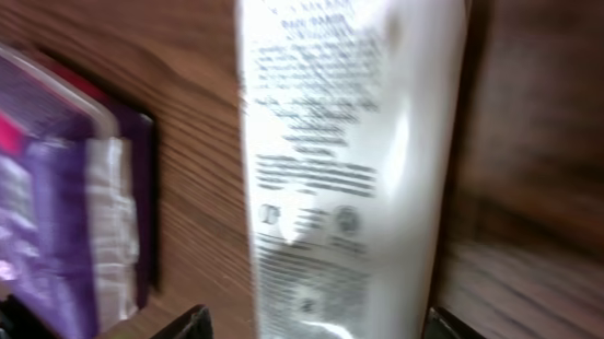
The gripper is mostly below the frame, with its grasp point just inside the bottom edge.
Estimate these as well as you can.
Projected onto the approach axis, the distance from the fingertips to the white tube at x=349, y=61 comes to 2 cm.
